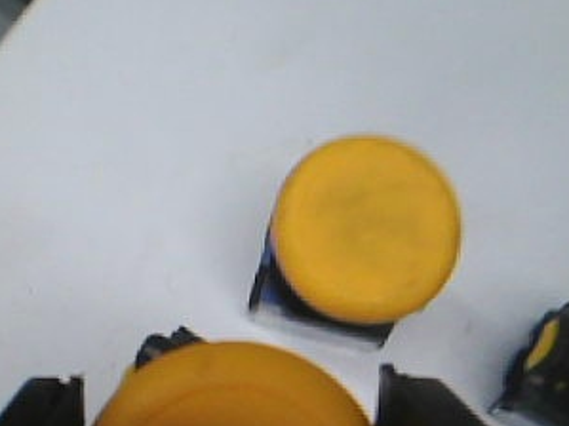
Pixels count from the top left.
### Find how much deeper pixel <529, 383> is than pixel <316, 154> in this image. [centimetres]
3.1 cm

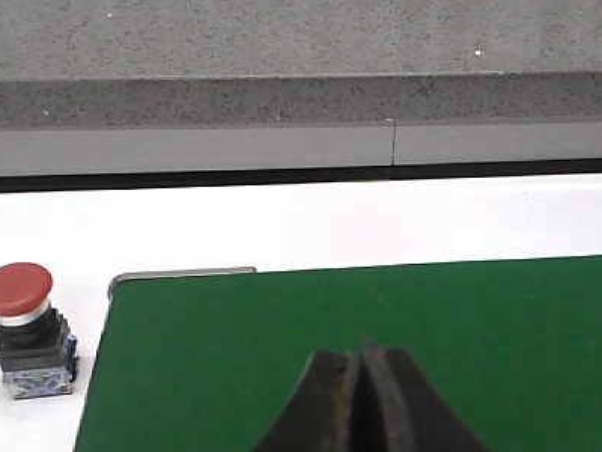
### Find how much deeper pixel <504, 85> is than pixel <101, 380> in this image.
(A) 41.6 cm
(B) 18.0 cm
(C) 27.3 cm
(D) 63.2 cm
B

